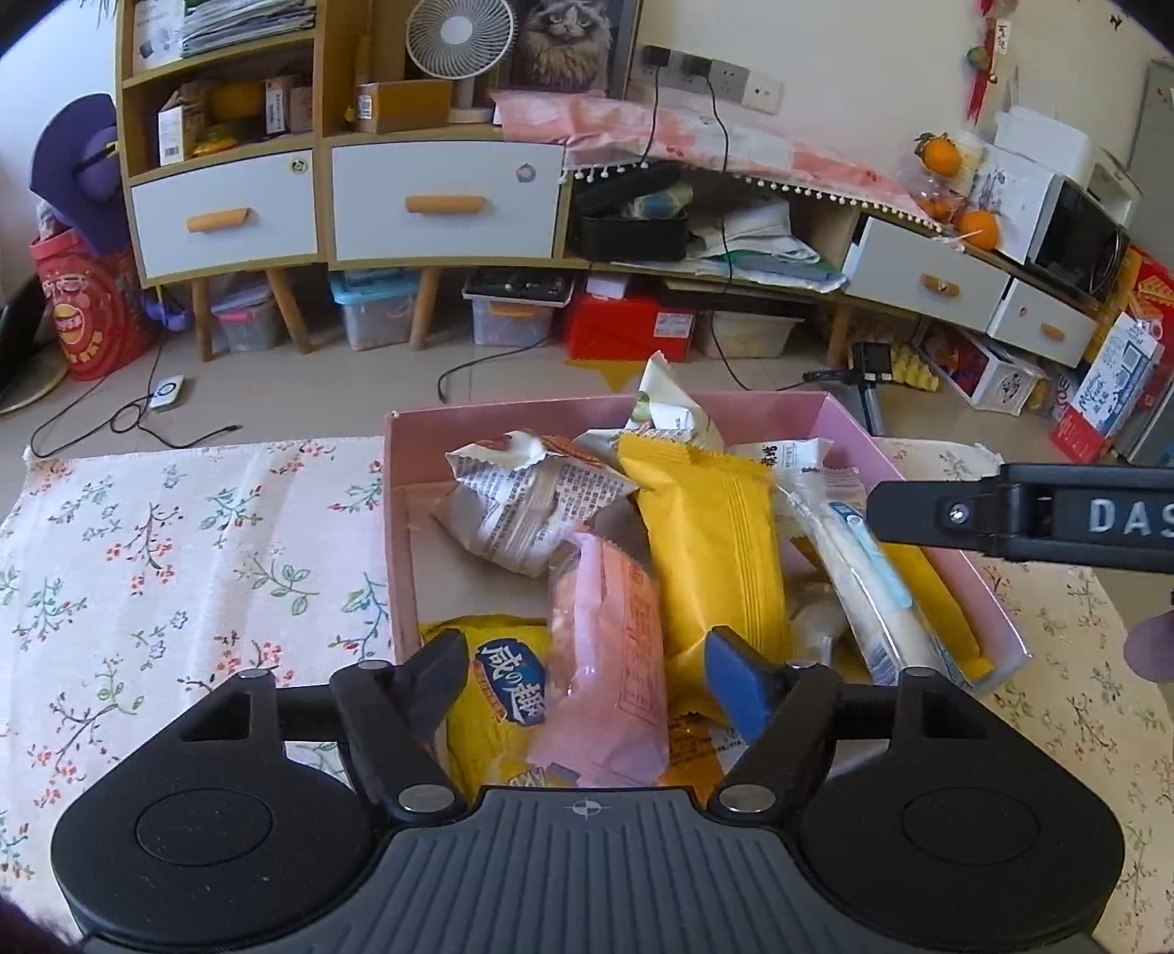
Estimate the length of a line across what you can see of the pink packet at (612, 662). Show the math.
Actual size ≈ 3.6 cm
Edge pixels: (548, 655), (663, 669)
Apparent size = √((663 − 548)² + (669 − 655)²) = 116 px
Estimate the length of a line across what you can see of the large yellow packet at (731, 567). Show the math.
Actual size ≈ 4.3 cm
Edge pixels: (660, 581), (779, 558)
Apparent size = √((779 − 660)² + (581 − 558)²) = 121 px
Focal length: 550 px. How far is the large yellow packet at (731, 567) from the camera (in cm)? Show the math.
Depth = focal length × actual size / apparent size = 550 × 4.3 / 121 = 19.5 cm
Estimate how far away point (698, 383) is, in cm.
97.2
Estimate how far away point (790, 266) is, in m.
0.87
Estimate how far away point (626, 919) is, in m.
0.04
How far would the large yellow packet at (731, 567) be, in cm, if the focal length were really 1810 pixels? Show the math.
Depth = focal length × actual size / apparent size = 1810 × 4.3 / 121 = 64.3 cm
